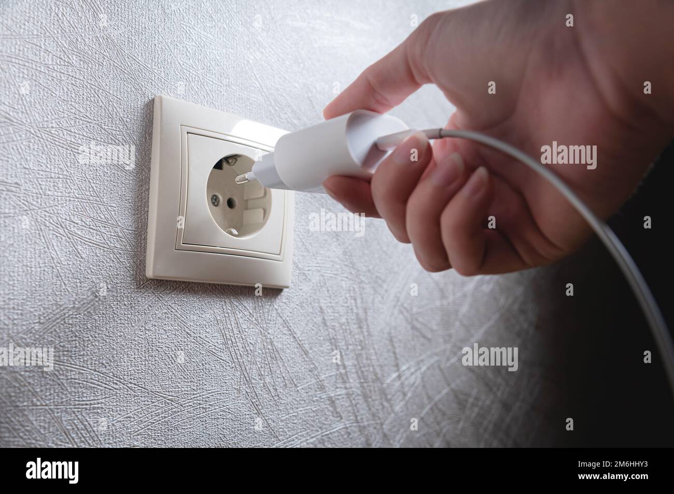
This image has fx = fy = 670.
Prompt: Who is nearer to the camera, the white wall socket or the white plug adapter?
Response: white plug adapter

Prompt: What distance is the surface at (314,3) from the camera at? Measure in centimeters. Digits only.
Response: 36.9

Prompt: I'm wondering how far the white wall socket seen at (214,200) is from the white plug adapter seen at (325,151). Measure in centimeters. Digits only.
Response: 8.0

